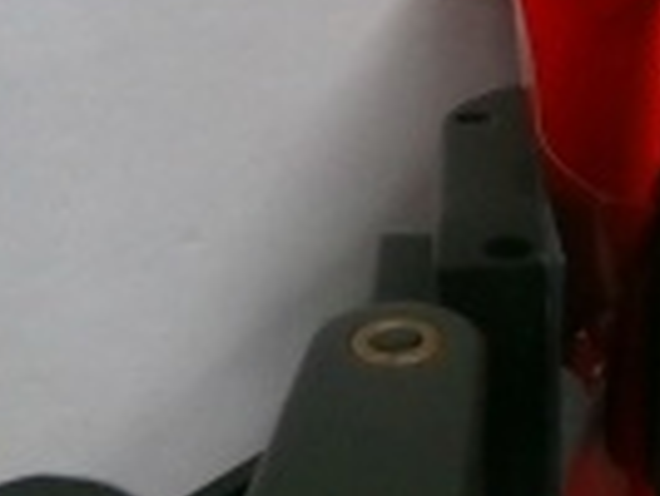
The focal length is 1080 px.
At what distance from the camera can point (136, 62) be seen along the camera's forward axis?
13.1 centimetres

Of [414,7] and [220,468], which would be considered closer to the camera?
[220,468]

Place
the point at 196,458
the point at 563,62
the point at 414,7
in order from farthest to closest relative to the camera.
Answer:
1. the point at 414,7
2. the point at 196,458
3. the point at 563,62

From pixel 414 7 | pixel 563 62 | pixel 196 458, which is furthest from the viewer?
pixel 414 7

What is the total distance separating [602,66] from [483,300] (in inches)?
1.16

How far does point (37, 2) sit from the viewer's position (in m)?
0.13

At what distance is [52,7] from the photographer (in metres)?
0.13

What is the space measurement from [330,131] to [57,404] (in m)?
0.05

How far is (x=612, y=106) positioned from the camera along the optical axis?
0.10m

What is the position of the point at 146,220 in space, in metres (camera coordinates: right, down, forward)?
(-0.020, -0.003, 0.127)

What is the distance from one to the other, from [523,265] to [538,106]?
2.8 cm

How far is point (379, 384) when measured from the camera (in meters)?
0.07

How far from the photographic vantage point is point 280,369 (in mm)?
128

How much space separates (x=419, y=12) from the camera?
14.7cm

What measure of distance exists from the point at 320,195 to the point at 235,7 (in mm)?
26

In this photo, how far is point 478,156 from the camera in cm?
10.1

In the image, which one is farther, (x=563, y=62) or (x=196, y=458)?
(x=196, y=458)

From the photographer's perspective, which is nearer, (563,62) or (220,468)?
(563,62)

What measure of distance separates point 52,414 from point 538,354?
0.188ft

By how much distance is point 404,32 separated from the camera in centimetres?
14.6

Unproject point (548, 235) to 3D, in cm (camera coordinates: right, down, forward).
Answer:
(1.8, -0.1, 8.6)

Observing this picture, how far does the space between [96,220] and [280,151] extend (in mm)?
24

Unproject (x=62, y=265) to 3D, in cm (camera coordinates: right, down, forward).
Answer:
(-2.8, 0.2, 12.3)
